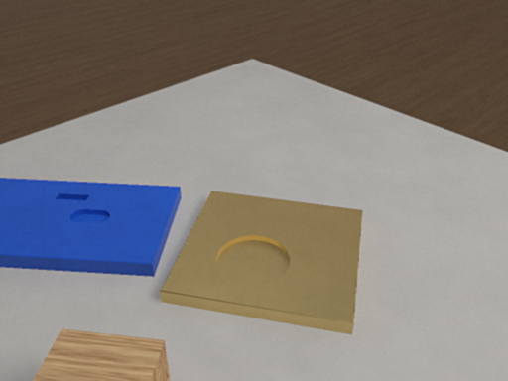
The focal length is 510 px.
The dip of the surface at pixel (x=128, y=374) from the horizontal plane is 0°.
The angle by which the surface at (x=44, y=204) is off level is 0°.
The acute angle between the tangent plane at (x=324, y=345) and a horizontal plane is 0°.
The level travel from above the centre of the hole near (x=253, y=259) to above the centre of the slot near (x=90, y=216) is 12 cm.
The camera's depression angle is 34°.
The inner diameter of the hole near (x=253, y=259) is 5 cm.
